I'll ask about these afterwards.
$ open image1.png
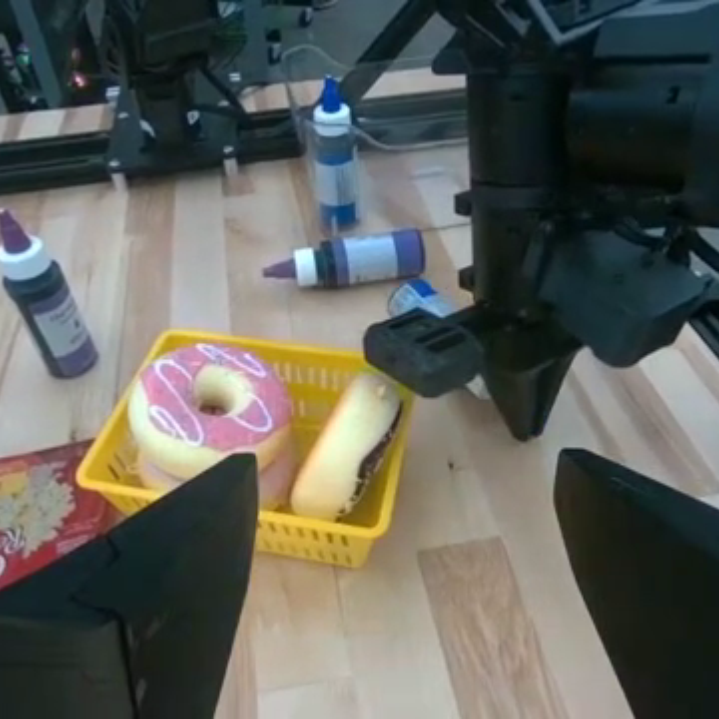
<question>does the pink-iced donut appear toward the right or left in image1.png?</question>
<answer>Left</answer>
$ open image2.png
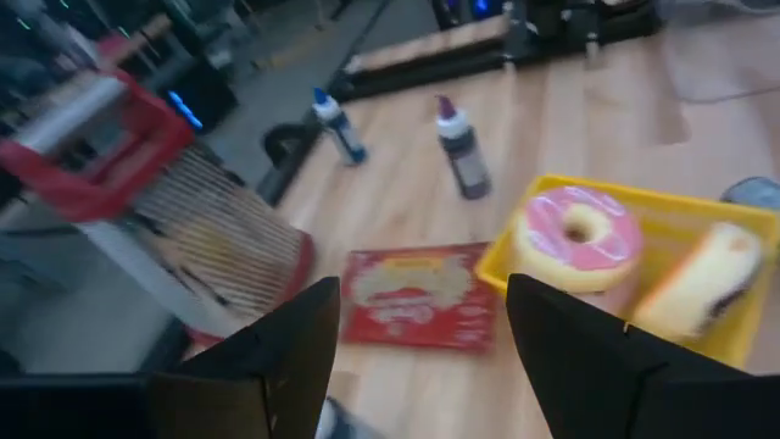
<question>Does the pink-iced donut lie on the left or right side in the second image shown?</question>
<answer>Right</answer>
